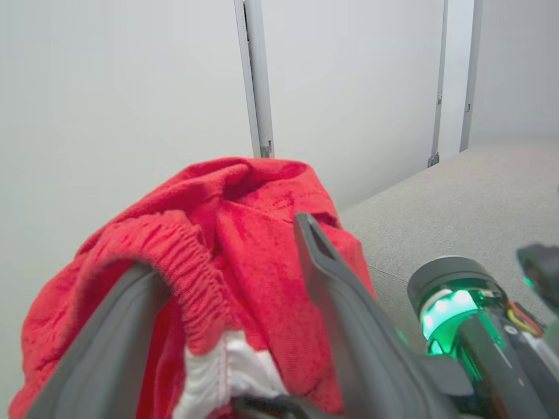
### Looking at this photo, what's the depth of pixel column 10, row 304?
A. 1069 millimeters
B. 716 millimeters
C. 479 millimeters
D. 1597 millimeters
C

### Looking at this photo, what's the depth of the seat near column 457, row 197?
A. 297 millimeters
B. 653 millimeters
B

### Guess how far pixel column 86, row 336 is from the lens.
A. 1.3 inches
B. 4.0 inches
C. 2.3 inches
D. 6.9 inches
C

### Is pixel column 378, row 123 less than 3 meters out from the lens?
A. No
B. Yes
B

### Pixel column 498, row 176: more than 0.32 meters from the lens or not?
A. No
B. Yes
B

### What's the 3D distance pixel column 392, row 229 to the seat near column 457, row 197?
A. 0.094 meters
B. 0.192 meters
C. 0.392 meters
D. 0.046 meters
B

